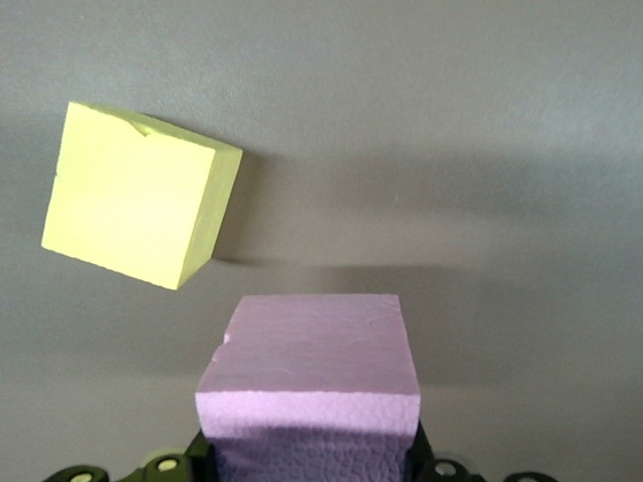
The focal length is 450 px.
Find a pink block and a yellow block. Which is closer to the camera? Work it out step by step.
Pink block: pixel (308, 392), depth ≈ 11.8 cm
Yellow block: pixel (144, 185), depth ≈ 18.0 cm
Comparison: 11.8 < 18.0
Answer: pink block
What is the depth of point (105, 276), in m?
0.251
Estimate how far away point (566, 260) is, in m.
0.255
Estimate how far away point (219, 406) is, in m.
0.120
